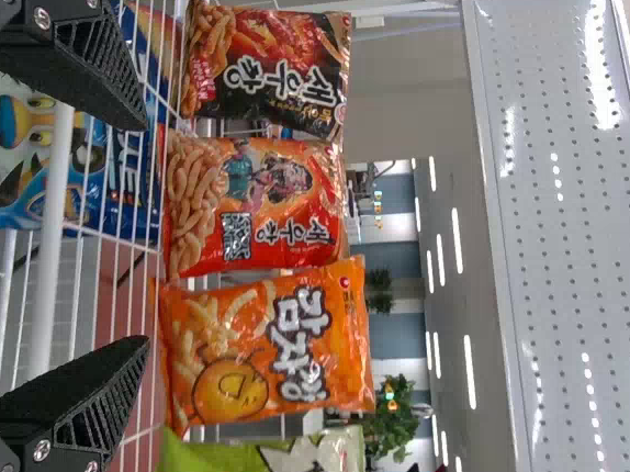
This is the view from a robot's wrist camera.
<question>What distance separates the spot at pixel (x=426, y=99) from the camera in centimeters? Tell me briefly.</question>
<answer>Somewhere near 180.1 cm.</answer>
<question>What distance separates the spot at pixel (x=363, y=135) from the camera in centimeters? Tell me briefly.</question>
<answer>Somewhere near 209.4 cm.</answer>
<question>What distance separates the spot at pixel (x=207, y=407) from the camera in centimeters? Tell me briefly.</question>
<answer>Somewhere near 41.2 cm.</answer>
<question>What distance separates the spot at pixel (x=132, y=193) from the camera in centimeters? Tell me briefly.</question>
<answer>Somewhere near 47.9 cm.</answer>
